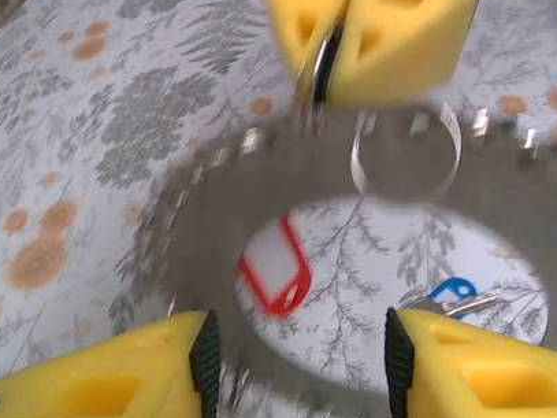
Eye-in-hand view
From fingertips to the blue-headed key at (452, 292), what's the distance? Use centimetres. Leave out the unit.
24.0

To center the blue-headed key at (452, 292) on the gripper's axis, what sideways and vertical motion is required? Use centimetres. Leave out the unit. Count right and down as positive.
(9.1, 14.3)

